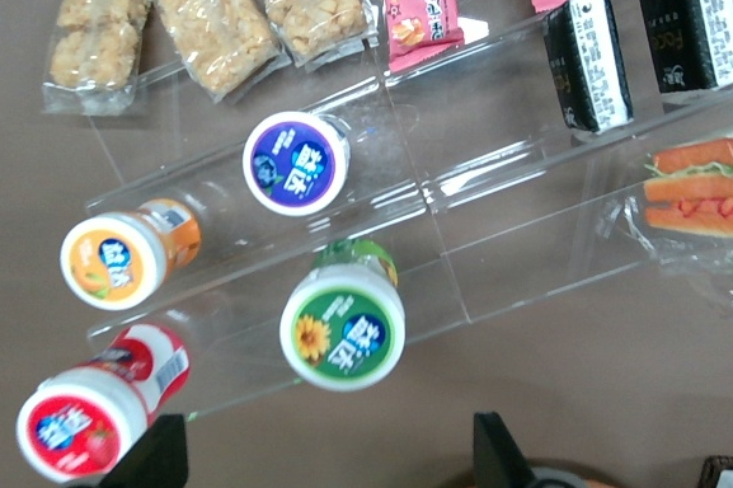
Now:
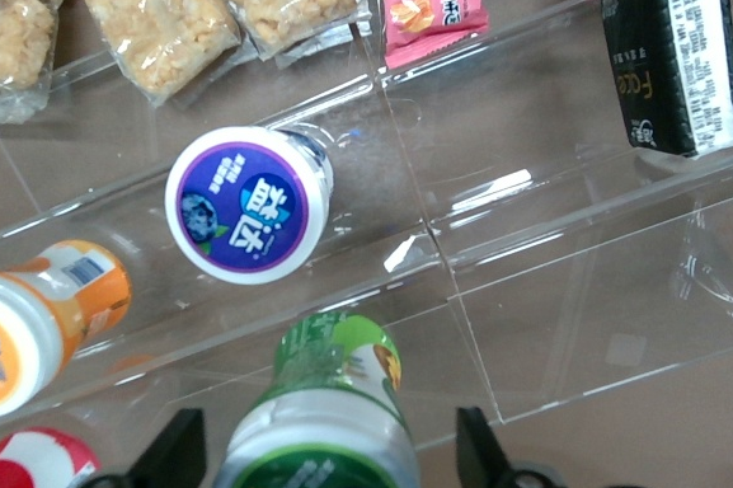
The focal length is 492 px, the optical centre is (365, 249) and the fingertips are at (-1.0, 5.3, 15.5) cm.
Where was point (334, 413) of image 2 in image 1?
[353, 273]
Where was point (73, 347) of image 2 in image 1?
[170, 267]
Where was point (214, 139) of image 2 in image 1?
[274, 120]
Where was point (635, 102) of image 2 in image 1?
[564, 95]
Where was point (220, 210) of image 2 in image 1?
[278, 165]
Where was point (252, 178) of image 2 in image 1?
[299, 144]
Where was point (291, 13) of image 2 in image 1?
[319, 32]
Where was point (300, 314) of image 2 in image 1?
[327, 243]
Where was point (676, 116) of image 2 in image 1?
[584, 104]
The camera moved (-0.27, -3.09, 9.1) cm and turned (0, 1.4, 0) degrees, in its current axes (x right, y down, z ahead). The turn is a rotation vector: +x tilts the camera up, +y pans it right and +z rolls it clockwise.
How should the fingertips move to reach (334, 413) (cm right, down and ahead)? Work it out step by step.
Same point in image 1: (353, 273)
Lens distortion: small
Without the rotation = (353, 273) rotated by (0, -1.4, 0) degrees = (341, 273)
Disparity in y = 273 − 413 = -140 px
Pixels from centre = 273 − 249 = 24 px
Depth = (focal length × move down − pixels from centre × move ahead) ÷ disparity = (492 × (-3.09) − 24 × 9.1) ÷ (-140) = (-1520.28 − 218.4) ÷ (-140) = -1738.68 ÷ (-140) = 12.4 cm
Right of the camera = (x − centre x) × depth ÷ focal length = (334 − 365) × 12.4 ÷ 492 = -0.8 cm
Down from the camera = (y − centre y) × depth ÷ focal length = (413 − 249) × 12.4 ÷ 492 = 4.1 cm
From the fingertips = (right, down, depth) − fingertips = (-0.8, 4.1, 12.4) − (-1.0, 5.3, 15.5) = (0.2, -1.2, -3.1) cm
Between the fingers? maybe
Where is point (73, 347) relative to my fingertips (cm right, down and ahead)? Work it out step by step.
Same point in image 1: (170, 267)
Lens distortion: small
Without the rotation = (170, 267) rotated by (0, -1.4, 0) degrees = (156, 267)
Disparity in x = 156 − 73 = 83 px
Pixels from centre = 156 − 365 = -209 px
Depth = (focal length × move right − pixels from centre × move ahead) ÷ disparity = (492 × (-0.27) − (-209) × 9.1) ÷ 83 = (-132.84 − (-1901.9)) ÷ 83 = 1769.06 ÷ 83 = 21.3 cm
Right of the camera ≈ -12.8 cm
Down from the camera ≈ 4.3 cm
From the fingertips = (right, down, depth) − fingertips = (-12.8, 4.3, 21.3) − (-1.0, 5.3, 15.5) = (-11.8, -1.0, 5.8) cm
Between the fingers? no
